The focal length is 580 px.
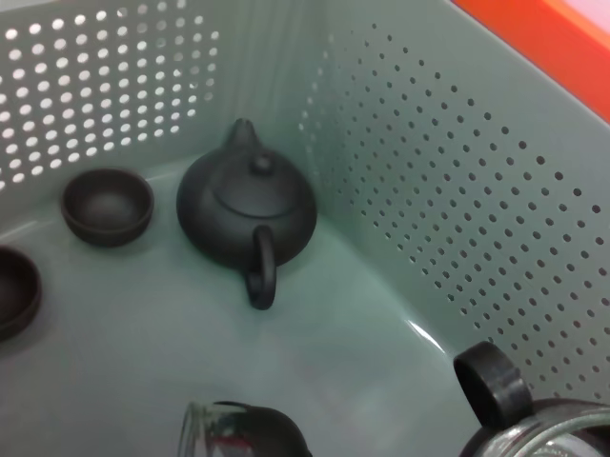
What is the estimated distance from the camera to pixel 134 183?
341mm

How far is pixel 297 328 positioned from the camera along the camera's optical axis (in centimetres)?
33.1

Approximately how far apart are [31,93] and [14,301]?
4.05 inches

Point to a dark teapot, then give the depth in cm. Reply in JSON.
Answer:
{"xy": [246, 212], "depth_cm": 32.0}

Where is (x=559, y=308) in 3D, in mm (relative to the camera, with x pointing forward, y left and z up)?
(282, -120, -37)

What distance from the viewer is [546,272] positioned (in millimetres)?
277

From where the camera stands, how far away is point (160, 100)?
32.7cm

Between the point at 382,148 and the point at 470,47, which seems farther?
the point at 382,148

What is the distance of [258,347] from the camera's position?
31.8 centimetres

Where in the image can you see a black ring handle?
(492, 383)

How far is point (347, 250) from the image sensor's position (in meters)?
0.374

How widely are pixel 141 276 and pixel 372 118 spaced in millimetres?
156

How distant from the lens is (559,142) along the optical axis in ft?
0.796

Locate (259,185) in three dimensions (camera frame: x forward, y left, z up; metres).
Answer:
(0.326, 0.029, 0.026)

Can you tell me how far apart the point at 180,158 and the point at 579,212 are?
0.780 feet

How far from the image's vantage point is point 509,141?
260 millimetres

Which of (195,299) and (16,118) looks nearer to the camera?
(16,118)

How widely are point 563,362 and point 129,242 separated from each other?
9.56 inches

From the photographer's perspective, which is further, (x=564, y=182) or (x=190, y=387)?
(x=190, y=387)
